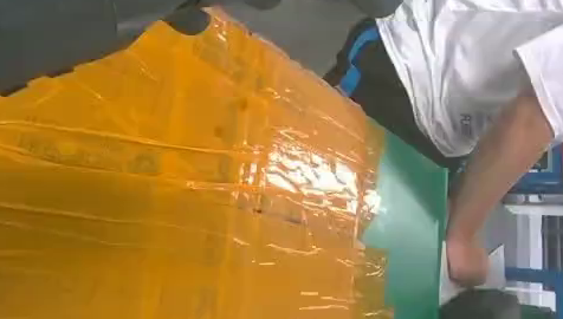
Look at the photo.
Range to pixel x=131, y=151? About 30.5 centimetres.
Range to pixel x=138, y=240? About 30.9 centimetres.
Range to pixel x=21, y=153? About 24.6 centimetres.
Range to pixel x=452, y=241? About 88.8 centimetres.
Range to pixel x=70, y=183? About 26.8 centimetres.
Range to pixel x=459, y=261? About 89.0 centimetres.
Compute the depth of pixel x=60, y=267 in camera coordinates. About 26.4 centimetres.
